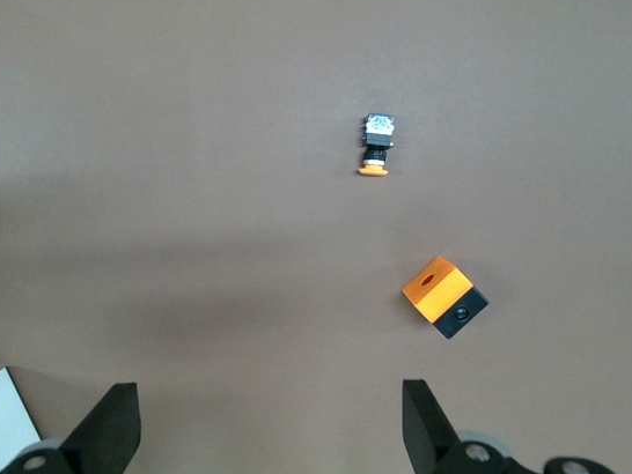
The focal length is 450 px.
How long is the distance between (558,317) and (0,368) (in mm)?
822

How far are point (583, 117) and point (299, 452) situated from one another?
63.1cm

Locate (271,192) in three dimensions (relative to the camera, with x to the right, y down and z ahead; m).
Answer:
(-0.062, -0.062, 0.616)

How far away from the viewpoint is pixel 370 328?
2.146 feet

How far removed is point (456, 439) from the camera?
11.8 cm

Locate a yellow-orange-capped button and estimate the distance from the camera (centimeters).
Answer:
(375,143), 58.0 centimeters

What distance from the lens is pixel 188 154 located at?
604mm

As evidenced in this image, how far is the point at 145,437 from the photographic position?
673mm

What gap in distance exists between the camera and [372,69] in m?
0.592

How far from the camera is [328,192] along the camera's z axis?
61.9cm

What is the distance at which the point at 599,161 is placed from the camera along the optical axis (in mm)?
623

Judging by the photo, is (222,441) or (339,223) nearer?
(339,223)

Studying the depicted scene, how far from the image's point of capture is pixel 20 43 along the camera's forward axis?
57.1 centimetres

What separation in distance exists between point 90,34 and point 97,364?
1.527ft

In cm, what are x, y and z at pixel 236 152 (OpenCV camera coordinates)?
(-10.8, -11.6, 60.5)

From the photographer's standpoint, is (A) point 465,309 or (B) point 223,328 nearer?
(A) point 465,309

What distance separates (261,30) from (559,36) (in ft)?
1.297

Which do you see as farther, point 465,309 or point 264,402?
point 264,402
